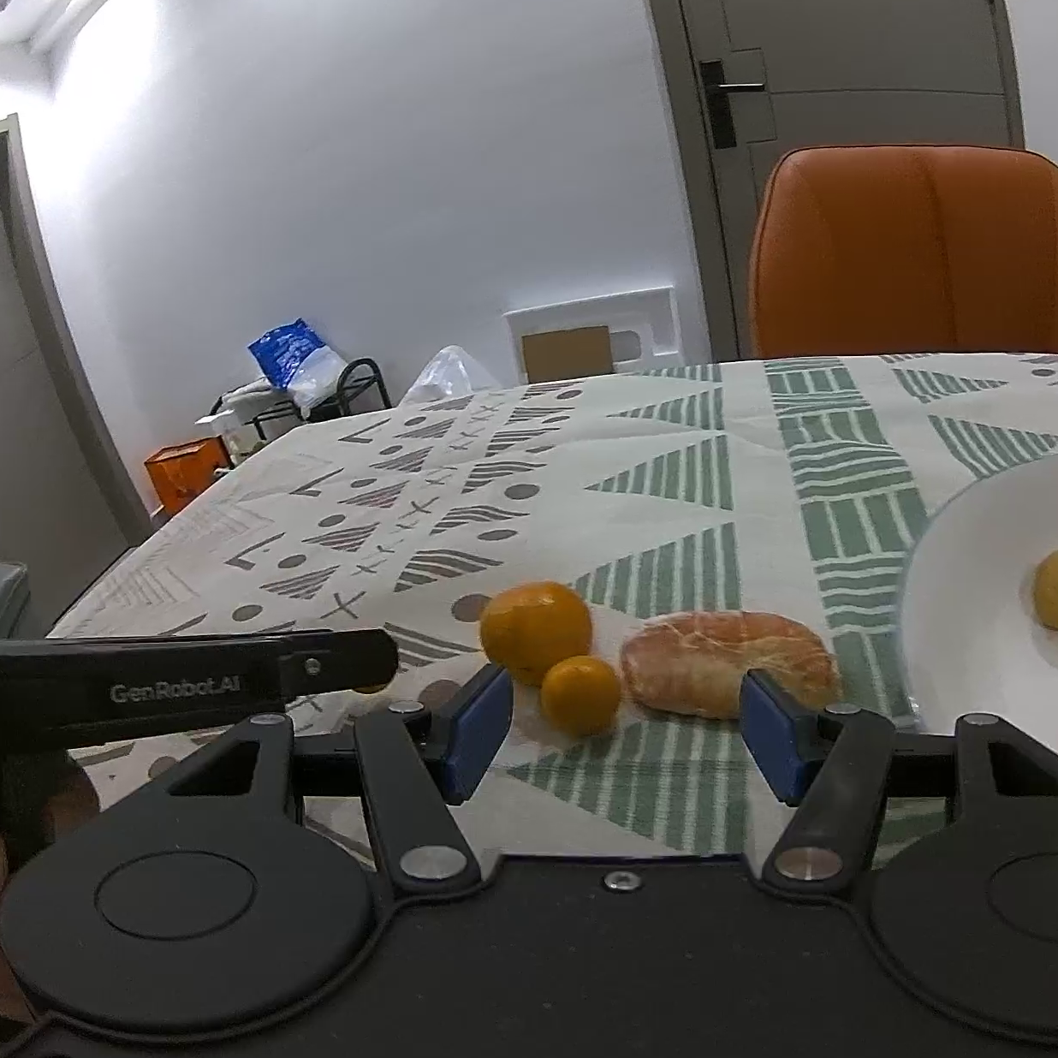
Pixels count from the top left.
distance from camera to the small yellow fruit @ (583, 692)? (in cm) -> 18.8
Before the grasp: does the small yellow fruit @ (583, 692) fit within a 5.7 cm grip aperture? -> yes
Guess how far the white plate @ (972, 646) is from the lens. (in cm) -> 16.7
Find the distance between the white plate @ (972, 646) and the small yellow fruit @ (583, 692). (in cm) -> 11.8
